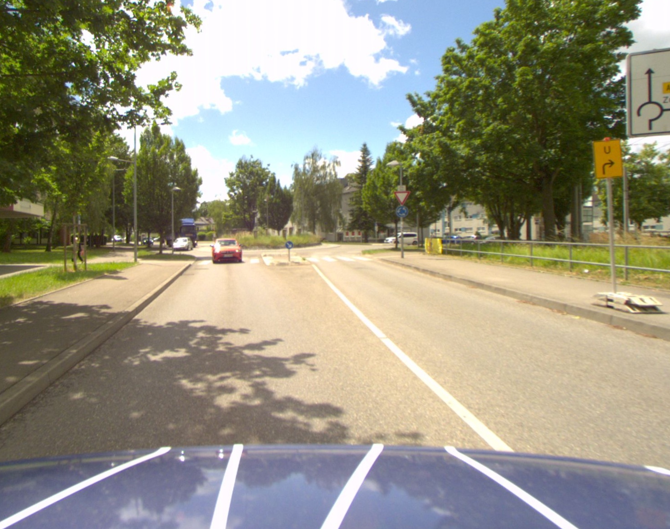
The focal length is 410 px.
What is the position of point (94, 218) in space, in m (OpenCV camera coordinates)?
(-23.13, -4.36, 35.42)

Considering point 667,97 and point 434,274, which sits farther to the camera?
point 434,274

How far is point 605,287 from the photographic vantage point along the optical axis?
38.3ft

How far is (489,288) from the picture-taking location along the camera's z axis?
11591mm

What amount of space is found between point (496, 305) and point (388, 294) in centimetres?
256

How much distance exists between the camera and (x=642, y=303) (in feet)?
31.2

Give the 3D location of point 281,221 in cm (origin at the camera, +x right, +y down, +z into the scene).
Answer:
(-869, -651, 6292)

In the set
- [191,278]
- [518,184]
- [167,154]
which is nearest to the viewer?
[191,278]

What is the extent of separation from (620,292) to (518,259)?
23.9ft

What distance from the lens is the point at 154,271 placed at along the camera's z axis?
1639 centimetres

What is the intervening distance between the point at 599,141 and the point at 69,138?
22.5 m

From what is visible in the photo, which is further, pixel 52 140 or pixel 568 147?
pixel 568 147

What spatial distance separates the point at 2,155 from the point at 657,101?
11.4m

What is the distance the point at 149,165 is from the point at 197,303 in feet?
74.0

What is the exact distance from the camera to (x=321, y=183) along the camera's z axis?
72.5m

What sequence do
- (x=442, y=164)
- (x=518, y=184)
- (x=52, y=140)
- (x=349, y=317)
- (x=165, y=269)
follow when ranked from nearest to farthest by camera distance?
(x=52, y=140) < (x=349, y=317) < (x=165, y=269) < (x=442, y=164) < (x=518, y=184)

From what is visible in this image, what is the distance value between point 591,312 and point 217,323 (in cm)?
653

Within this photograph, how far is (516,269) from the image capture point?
644 inches

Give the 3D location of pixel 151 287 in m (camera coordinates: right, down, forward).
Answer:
(-5.51, 0.72, 11.51)

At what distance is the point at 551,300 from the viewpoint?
9637mm

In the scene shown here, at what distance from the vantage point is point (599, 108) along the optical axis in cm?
2162

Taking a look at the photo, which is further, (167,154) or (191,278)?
(167,154)

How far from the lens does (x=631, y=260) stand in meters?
12.9
